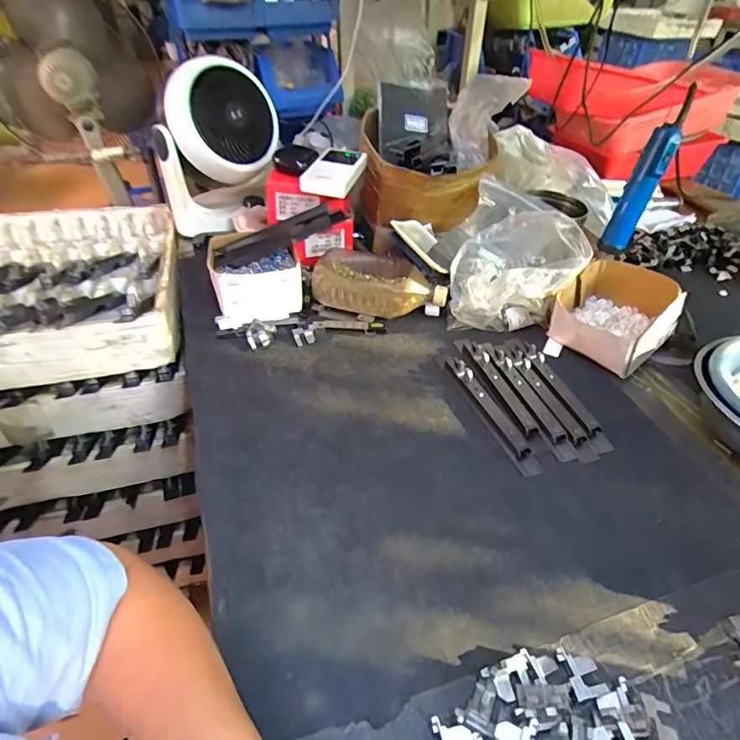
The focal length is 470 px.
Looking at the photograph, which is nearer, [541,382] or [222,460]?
[222,460]

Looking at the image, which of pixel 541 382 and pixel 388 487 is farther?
pixel 541 382

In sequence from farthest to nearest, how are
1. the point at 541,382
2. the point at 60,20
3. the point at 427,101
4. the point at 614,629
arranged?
the point at 60,20, the point at 427,101, the point at 541,382, the point at 614,629

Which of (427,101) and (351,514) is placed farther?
(427,101)

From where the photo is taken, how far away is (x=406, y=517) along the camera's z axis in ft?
1.56

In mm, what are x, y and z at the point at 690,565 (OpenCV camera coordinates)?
(303, 184, 447)

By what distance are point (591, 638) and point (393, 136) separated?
0.94 m

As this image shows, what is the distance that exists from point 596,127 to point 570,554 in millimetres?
938

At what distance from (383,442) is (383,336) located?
21.4cm

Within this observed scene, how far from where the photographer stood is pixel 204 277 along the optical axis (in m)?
0.81

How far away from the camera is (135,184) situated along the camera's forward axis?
4.784 ft

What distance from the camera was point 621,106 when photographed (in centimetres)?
97.9

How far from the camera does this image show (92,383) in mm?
710

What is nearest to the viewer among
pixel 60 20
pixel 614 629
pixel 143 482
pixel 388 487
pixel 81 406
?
pixel 614 629

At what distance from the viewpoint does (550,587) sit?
425 mm

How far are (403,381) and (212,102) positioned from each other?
61.4 cm

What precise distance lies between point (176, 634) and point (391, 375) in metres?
0.41

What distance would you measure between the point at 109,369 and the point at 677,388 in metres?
0.80

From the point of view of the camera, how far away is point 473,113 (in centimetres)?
89.0

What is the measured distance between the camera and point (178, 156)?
89.9 centimetres

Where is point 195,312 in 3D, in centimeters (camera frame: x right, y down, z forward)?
(-27.1, -8.9, 73.5)

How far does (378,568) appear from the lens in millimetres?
435

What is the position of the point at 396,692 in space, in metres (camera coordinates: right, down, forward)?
(0.020, 0.244, 0.358)
